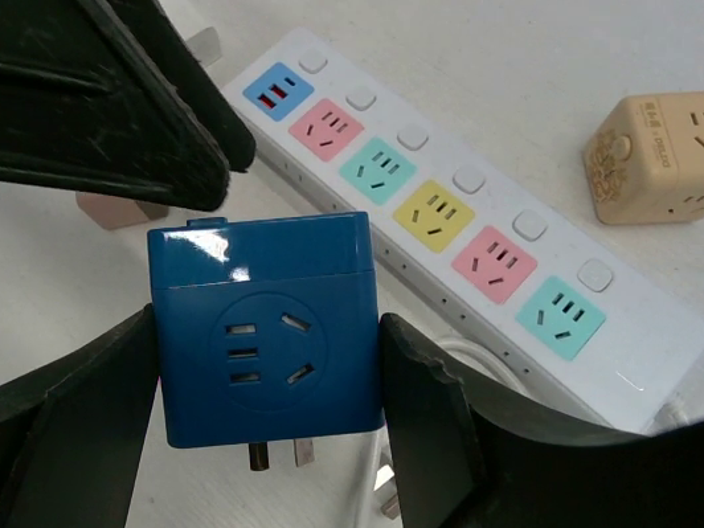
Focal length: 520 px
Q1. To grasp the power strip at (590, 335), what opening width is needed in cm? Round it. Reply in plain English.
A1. I'd estimate 8 cm.

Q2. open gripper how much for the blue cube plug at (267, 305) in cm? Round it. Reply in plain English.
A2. Roughly 6 cm.

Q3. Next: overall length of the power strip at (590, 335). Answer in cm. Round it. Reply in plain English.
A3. It measures roughly 30 cm.

